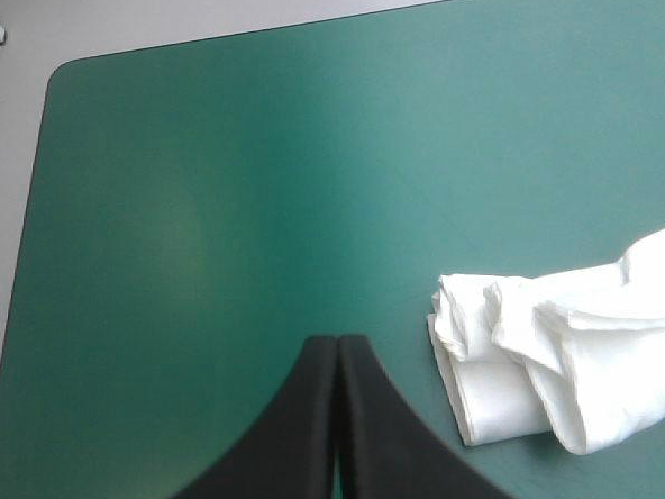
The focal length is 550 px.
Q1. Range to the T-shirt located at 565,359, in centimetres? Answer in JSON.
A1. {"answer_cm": 41.3}

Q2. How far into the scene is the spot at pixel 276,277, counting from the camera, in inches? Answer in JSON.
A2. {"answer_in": 19.5}

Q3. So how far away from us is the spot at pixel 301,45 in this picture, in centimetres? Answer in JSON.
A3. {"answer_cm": 60.5}

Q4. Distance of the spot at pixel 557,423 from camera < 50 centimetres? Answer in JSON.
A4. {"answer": true}

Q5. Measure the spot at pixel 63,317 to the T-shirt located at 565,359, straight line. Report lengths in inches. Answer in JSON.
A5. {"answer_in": 16.7}

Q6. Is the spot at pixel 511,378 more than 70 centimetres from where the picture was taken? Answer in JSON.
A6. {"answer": false}

